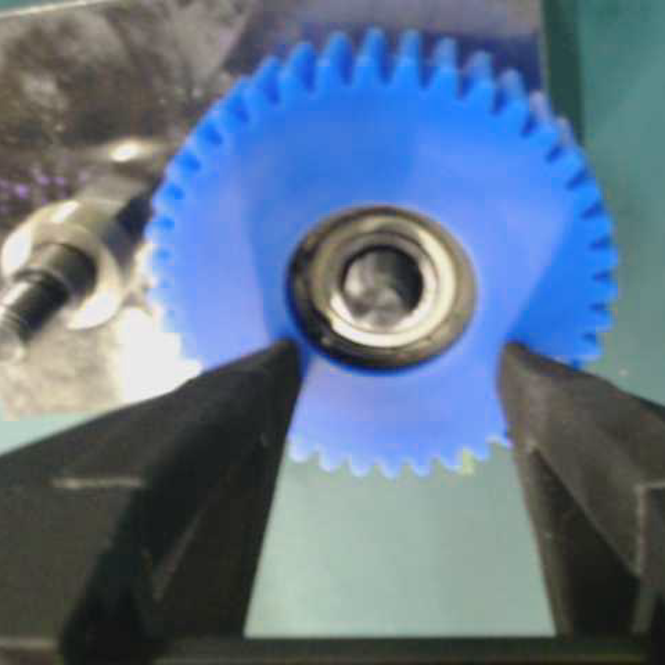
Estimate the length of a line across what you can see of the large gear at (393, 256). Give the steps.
Actual size ≈ 6.8 cm
Edge pixels: (239, 85), (495, 370)
Size in the image = √((495 - 239)² + (370 - 85)²) = 383 px
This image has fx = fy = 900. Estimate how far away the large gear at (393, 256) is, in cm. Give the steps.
Depth = focal length × actual size / size in the image = 900 × 6.8 / 383 = 16.0 cm
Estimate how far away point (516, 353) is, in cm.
15.3
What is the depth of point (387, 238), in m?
0.16
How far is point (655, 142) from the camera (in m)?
0.22
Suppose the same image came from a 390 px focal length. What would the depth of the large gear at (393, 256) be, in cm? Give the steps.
Depth = focal length × actual size / size in the image = 390 × 6.8 / 383 = 6.9 cm
